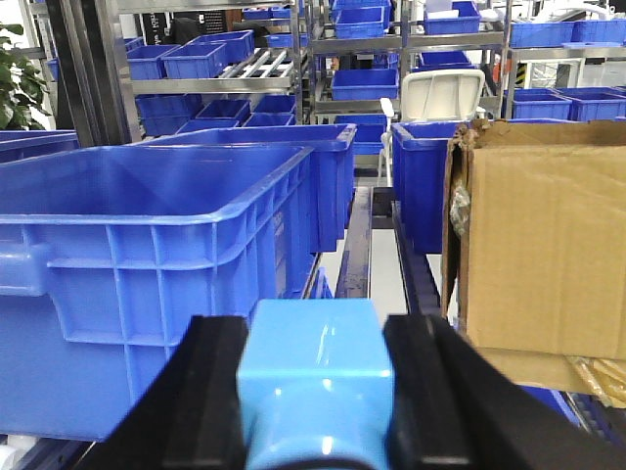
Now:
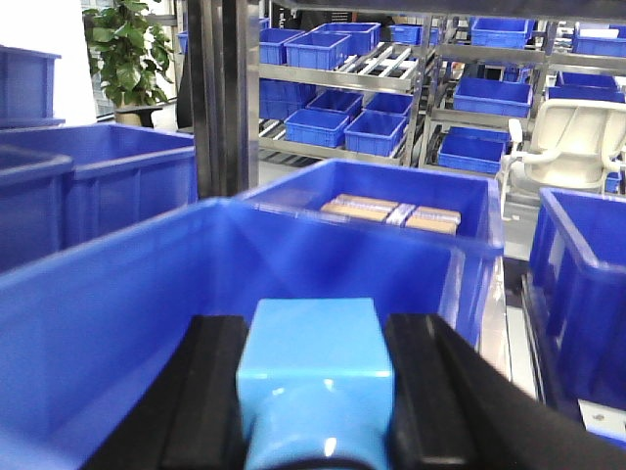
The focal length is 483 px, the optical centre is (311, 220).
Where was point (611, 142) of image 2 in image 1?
[466, 104]
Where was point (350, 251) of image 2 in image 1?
[227, 168]
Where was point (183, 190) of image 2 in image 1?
hidden
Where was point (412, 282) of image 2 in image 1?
hidden
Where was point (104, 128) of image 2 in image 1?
out of view
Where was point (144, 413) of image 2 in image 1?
on the gripper
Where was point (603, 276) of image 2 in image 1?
[423, 148]
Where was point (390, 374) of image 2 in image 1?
on the gripper
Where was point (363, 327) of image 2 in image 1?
on the gripper
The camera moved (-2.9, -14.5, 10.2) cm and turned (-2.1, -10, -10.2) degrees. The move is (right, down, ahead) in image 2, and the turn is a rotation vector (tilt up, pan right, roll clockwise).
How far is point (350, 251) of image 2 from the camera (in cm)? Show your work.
Same point in image 1: (227, 168)
Lens distortion: small
Corrected for the turn = (227, 168) rotated by (2.1, 10, 10.2) degrees = (323, 144)
Shift in y = 144 − 251 = -107 px
Pixels from centre = 144 − 220 = -76 px
Depth = (focal length × move down − pixels from centre × move ahead) ÷ shift = (483 × (-14.5) − (-76) × 10.2) ÷ (-107) = (-7003.5 − (-775.2)) ÷ (-107) = -6228.3 ÷ (-107) = 58.2 cm
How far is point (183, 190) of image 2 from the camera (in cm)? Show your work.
Same point in image 1: hidden, so can't triangulate
Estimated depth ≈ 97.5 cm
